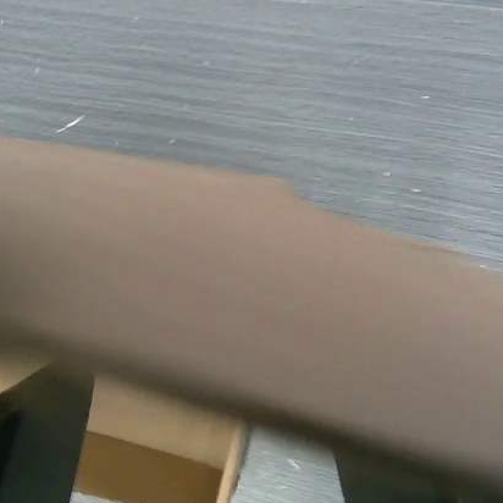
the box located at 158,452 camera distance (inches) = 12.9
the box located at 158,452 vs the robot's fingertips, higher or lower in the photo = lower
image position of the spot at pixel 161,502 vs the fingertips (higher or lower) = lower
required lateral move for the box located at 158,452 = left
